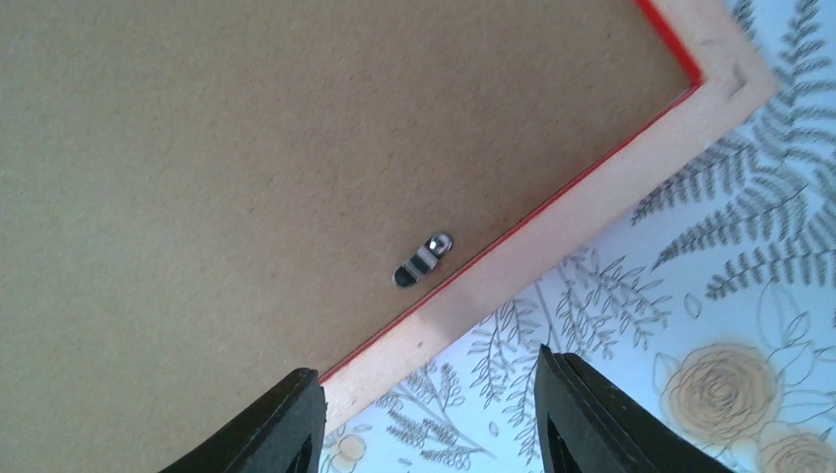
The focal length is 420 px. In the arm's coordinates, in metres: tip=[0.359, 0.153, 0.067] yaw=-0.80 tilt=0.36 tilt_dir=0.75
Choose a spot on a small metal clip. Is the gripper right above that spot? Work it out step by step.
Small metal clip: pixel (419, 265)
Going straight down, the gripper lands at: (429, 331)
Offset right in the image: about -0.002 m
Offset up in the image: about 0.022 m
Image right, in the arm's axes = (cos(yaw), sin(yaw)) = (cos(-0.80), sin(-0.80)) = (0.697, -0.717)
Image up, in the arm's axes = (-sin(yaw), cos(yaw)) = (0.717, 0.697)
Move = offset right * image right + offset up * image up = -0.002 * (0.697, -0.717) + 0.022 * (0.717, 0.697) = (0.014, 0.017) m
New position = tip + move = (0.359, 0.153) + (0.014, 0.017) = (0.373, 0.170) m
Distance to move = sqrt(0.014^2 + 0.017^2) = 0.022 m
Lined up (within 0.02 m)? 0.022 >= 0.02, so no
